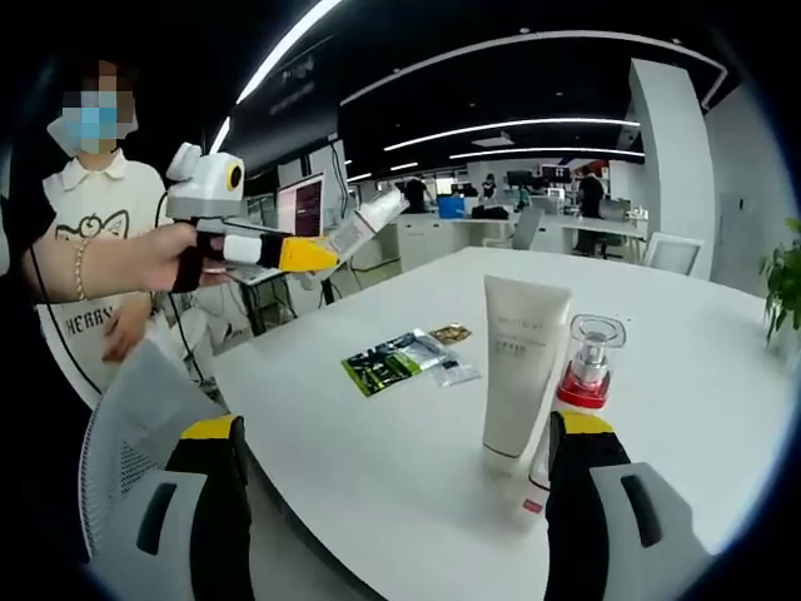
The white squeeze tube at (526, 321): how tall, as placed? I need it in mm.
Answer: I'd say 184 mm.
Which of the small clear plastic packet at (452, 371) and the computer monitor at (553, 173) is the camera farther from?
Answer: Looks like the computer monitor.
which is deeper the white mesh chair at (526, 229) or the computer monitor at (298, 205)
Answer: The farther one is the white mesh chair.
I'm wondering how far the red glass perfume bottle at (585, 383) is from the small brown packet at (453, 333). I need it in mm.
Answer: ~355 mm
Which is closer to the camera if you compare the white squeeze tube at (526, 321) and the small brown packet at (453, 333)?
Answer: Should be the white squeeze tube.
